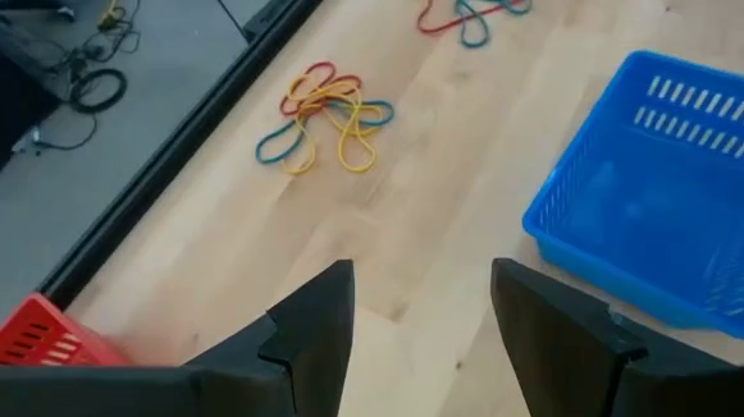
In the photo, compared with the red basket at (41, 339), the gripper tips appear higher.
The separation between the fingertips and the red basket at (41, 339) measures 31.6 centimeters.
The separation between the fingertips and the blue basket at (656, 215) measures 23.2 centimeters.
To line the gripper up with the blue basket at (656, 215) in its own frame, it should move 16.8 centimeters to the right and 3.9 centimeters down.
